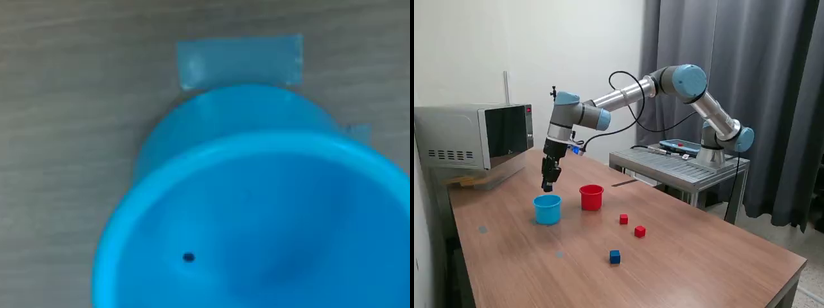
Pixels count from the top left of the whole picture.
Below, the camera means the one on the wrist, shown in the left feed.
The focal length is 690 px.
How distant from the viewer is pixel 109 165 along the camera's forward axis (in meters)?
0.26

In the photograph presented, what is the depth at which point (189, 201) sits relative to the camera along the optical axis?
10.20 inches

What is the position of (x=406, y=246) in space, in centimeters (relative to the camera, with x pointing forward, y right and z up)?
(20.4, 5.8, -2.7)

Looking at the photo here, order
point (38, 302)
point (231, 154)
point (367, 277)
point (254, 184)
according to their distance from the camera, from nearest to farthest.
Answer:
point (231, 154) → point (367, 277) → point (254, 184) → point (38, 302)

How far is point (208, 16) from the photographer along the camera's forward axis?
0.24 meters

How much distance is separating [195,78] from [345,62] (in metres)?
0.05

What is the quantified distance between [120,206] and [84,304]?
0.367ft

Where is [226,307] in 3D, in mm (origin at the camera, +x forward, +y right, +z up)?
(262, 8, -59)

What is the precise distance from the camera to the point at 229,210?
10.32 inches

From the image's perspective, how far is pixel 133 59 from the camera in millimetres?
244

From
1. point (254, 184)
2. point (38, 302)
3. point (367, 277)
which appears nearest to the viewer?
point (367, 277)

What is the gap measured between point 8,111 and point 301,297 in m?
0.13

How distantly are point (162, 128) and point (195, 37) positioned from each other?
0.03 metres

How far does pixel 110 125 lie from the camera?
25.3 centimetres

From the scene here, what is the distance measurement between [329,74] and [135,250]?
3.67 inches

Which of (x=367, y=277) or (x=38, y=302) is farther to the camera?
(x=38, y=302)

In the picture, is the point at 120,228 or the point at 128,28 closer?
the point at 120,228

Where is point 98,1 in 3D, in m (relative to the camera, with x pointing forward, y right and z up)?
(0.236, -0.036, 0.052)

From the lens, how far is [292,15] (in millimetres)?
241

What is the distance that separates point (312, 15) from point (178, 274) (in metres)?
0.11

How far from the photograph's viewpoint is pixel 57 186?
10.27 inches

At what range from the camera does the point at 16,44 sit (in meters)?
0.24
